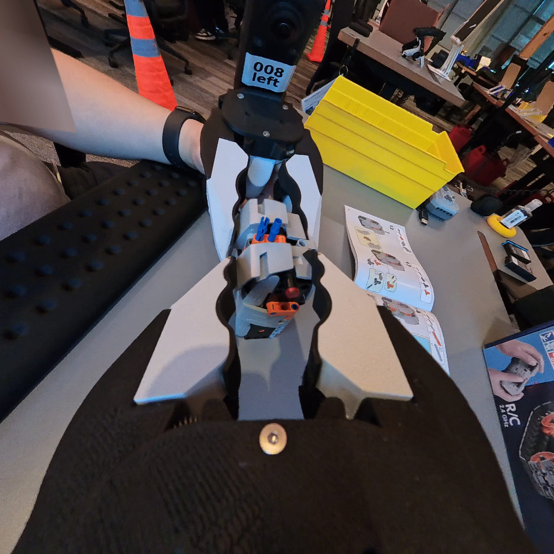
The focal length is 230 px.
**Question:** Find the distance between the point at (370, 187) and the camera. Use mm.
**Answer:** Its depth is about 490 mm.

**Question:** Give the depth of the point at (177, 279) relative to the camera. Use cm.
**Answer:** The depth is 23.8 cm.

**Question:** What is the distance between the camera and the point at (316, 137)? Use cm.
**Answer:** Depth: 44.7 cm.

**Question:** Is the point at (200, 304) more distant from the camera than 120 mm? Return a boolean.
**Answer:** False

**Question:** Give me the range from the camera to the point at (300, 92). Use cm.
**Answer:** That's 285.8 cm.

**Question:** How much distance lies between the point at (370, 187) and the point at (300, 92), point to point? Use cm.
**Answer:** ~315.4 cm

